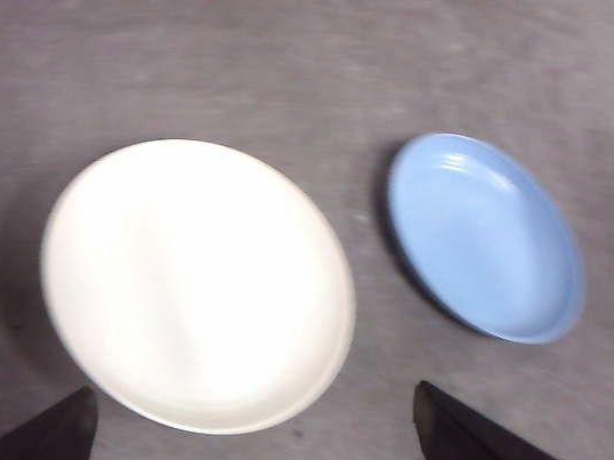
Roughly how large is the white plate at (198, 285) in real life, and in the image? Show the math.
True span ≈ 20.7 cm
Edges: (54, 204), (340, 367)
Span in pixels = √((340 - 54)² + (367 - 204)²) = 329 px
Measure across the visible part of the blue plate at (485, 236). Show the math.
True span ≈ 20.7 cm
Edges: (397, 153), (570, 325)
Span in pixels = √((570 - 397)² + (325 - 153)²) = 244 px
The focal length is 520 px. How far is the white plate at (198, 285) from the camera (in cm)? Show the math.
Distance = focal length · true span / span in pixels = 520 · 20.7 / 329 = 32.7 cm
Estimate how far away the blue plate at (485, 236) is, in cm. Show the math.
Distance = focal length · true span / span in pixels = 520 · 20.7 / 244 = 44.1 cm
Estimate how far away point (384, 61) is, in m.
0.537
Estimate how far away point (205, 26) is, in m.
0.457
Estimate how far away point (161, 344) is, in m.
0.330
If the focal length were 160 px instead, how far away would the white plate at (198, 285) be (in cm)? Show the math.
Distance = focal length · true span / span in pixels = 160 · 20.7 / 329 = 10.1 cm
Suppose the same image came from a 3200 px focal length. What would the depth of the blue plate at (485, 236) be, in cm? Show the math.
Distance = focal length · true span / span in pixels = 3200 · 20.7 / 244 = 271.5 cm
